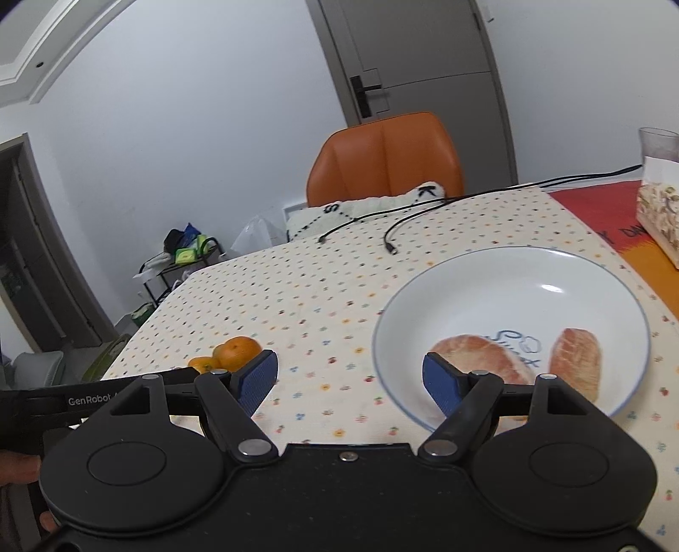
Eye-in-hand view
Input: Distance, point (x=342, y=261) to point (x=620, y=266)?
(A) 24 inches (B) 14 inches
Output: B
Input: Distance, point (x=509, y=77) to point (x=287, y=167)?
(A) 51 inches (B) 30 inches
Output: A
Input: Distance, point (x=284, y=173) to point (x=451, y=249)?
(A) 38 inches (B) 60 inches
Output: B
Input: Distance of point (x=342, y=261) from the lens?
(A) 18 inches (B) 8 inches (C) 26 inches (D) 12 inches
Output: A
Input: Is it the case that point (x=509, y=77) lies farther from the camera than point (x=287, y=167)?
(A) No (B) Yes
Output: A
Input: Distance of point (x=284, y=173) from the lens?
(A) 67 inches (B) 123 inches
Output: A
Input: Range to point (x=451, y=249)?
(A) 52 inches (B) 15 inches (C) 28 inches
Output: B
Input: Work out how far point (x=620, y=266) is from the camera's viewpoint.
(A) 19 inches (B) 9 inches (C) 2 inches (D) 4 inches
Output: B
